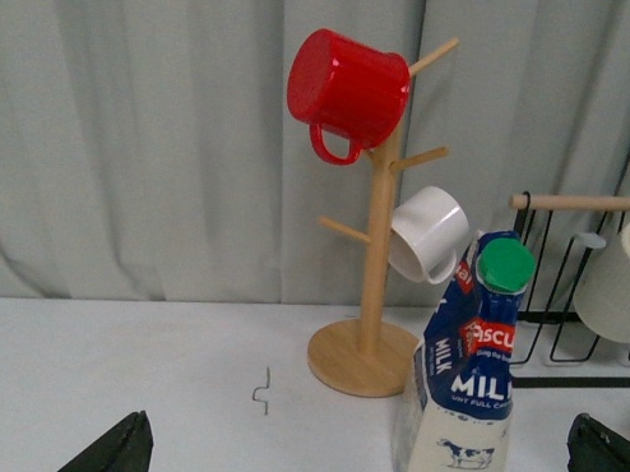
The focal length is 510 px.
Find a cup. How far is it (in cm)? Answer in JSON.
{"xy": [347, 88], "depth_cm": 35.6}
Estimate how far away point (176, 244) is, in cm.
57.5
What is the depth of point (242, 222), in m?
0.559
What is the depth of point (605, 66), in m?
0.467
